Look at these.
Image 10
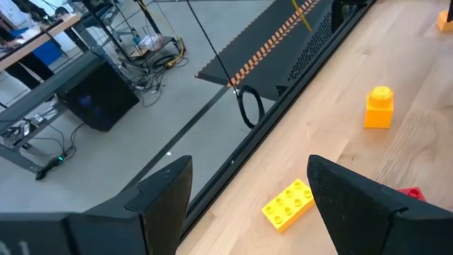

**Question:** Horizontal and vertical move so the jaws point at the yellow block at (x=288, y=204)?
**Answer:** 63 millimetres to the right, then 126 millimetres down

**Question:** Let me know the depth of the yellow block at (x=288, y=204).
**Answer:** 280 millimetres

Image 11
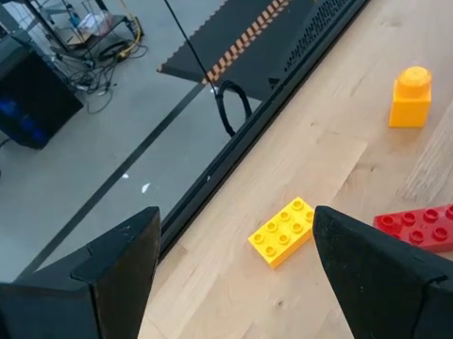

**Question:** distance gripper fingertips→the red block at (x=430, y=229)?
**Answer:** 209 millimetres

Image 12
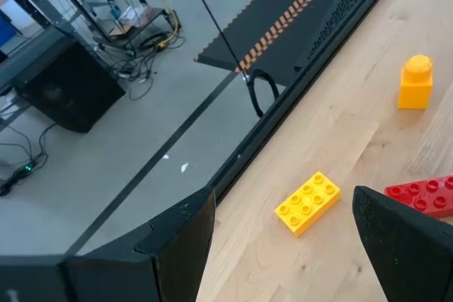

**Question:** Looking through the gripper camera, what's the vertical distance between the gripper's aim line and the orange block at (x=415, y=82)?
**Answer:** 29 millimetres up

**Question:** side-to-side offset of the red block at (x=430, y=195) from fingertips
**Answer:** 145 millimetres to the right

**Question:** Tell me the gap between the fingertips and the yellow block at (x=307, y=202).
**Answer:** 176 millimetres

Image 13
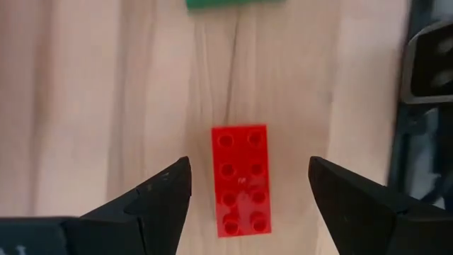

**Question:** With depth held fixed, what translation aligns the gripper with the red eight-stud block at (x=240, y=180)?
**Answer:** 3 millimetres to the left, then 13 millimetres down

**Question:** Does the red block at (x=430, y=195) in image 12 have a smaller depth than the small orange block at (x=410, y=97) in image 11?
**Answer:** yep

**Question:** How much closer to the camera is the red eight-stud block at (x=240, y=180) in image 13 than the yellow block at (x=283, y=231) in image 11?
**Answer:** 153 millimetres

